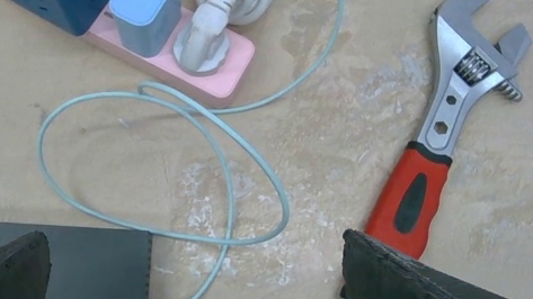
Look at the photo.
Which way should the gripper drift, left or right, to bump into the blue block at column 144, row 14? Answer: left
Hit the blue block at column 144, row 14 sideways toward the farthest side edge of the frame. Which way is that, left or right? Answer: right
